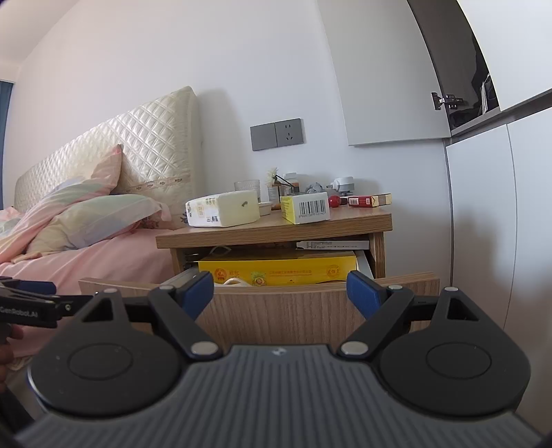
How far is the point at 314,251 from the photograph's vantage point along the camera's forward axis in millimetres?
443

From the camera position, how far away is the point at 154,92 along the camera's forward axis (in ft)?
2.969

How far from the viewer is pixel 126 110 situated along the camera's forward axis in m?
0.944

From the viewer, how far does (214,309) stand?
201 millimetres

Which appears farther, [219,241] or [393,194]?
[393,194]

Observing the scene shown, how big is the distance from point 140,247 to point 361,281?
56.4 centimetres

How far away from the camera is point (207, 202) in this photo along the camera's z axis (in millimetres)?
438

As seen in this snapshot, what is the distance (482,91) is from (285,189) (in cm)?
66.8

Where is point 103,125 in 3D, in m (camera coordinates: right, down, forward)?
(-0.759, -0.379, 0.867)

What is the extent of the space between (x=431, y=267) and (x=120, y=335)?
89.5 centimetres

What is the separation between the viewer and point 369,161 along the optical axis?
29.96 inches

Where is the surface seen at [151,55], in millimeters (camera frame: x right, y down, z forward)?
(-585, -718, 895)

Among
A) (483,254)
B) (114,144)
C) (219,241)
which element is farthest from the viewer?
(114,144)

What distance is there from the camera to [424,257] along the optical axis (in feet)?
2.450

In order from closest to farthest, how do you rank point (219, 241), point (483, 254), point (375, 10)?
point (219, 241), point (483, 254), point (375, 10)

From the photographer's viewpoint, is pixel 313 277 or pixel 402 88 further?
pixel 402 88

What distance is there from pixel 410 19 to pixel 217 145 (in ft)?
2.808

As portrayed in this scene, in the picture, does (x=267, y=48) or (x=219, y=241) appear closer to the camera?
(x=219, y=241)

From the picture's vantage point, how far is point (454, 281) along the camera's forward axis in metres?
0.699

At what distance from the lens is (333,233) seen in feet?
1.186

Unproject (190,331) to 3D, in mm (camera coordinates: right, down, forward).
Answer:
(-25, 33, 63)

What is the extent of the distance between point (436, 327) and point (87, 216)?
66.1 cm

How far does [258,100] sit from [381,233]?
2.145 ft
